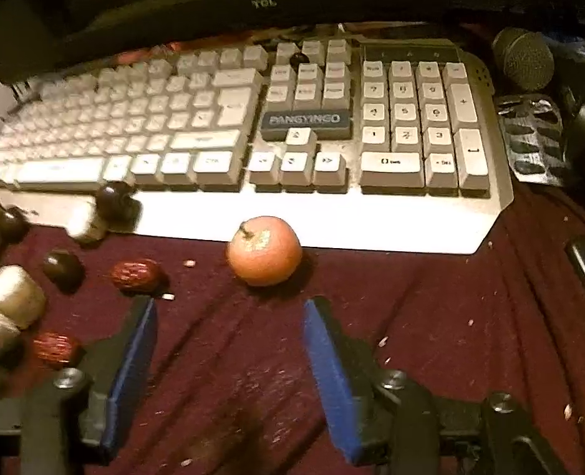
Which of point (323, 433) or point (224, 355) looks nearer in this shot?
point (323, 433)

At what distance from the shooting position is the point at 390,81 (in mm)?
226

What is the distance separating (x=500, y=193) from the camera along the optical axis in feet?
0.632

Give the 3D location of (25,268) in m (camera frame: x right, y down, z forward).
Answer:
(-0.190, 0.026, 0.227)

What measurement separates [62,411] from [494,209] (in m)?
0.207

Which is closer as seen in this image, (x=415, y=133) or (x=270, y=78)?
(x=415, y=133)

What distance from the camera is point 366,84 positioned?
0.226 meters

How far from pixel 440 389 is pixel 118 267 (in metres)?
0.173

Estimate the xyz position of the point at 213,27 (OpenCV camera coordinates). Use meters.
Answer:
(-0.060, -0.171, 0.276)

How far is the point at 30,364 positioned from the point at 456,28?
1.318ft

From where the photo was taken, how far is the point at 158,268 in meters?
0.198

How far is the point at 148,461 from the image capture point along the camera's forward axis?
0.142 meters

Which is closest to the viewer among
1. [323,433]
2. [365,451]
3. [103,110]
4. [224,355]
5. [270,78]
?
[365,451]

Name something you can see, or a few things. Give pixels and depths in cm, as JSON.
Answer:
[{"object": "keyboard", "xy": [232, 124], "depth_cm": 23.4}, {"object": "small apple", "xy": [264, 250], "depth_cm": 17.5}]

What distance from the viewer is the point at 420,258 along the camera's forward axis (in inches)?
7.37

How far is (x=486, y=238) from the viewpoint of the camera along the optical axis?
0.605 ft

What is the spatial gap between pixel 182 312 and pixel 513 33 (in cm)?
30.1

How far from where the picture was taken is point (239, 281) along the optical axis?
19.7cm
